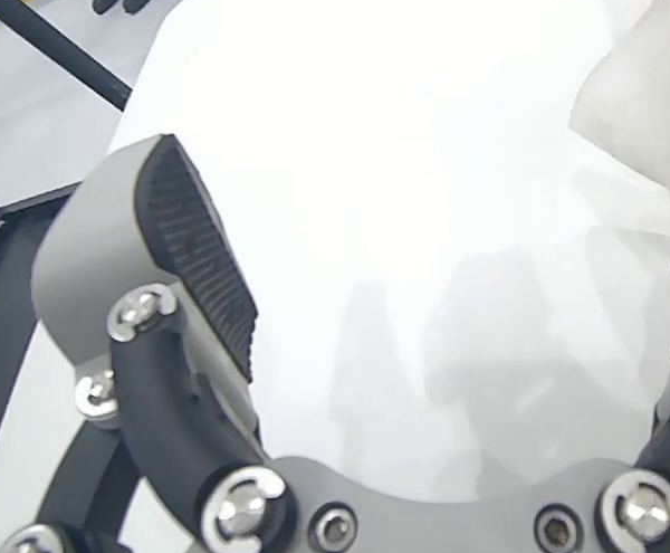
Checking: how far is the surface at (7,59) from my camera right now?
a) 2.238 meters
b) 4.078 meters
a)

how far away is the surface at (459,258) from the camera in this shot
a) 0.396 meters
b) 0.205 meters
b)

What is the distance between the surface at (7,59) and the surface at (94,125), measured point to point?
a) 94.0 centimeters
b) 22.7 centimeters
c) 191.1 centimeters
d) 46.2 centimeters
a)

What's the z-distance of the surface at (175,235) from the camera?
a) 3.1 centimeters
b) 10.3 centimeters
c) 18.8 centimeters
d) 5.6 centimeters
b)

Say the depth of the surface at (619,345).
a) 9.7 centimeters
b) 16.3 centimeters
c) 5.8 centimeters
b)

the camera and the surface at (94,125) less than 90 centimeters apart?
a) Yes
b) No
b)

